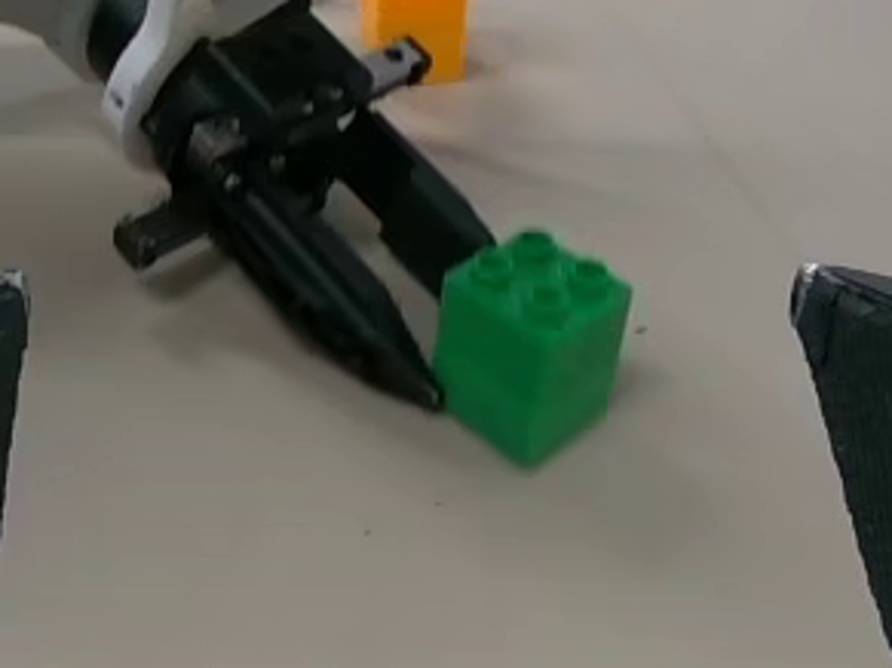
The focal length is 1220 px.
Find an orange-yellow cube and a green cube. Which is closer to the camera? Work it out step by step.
Orange-yellow cube: at (412, 1), depth ≈ 39.3 cm
Green cube: at (534, 314), depth ≈ 26.1 cm
Comparison: 26.1 < 39.3
Closer: green cube
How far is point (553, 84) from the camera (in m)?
0.420
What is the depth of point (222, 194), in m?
0.307
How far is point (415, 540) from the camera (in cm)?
25.6
